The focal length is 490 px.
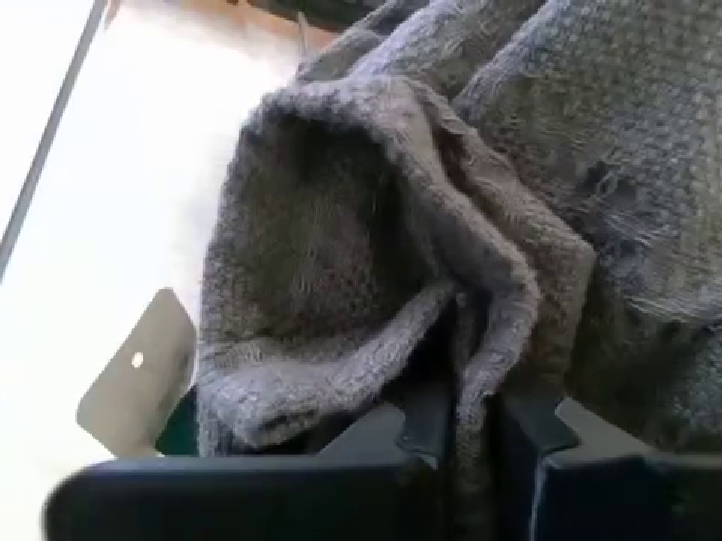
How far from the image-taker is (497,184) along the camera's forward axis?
96 millimetres

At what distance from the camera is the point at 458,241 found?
8.6 centimetres

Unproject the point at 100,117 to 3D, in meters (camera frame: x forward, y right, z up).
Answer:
(0.174, -0.087, 0.052)

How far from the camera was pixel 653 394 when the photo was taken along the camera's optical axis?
0.103 metres

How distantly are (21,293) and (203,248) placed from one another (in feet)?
0.182

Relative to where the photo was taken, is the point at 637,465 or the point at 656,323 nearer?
the point at 637,465

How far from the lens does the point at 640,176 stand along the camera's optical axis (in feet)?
0.323

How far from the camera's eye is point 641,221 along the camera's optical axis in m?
0.099

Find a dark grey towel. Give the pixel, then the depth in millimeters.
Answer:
[530, 226], 93 millimeters

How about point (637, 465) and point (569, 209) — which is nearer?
point (637, 465)

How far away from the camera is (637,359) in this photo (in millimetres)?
102

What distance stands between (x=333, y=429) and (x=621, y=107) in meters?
0.087

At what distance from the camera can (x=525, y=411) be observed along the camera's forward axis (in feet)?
0.223

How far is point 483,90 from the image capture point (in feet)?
0.330

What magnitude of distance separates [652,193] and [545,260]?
0.101ft

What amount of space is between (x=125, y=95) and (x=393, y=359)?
148 mm

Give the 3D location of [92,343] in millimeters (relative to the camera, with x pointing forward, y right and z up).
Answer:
(161, -83, -23)

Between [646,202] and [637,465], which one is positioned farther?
[646,202]
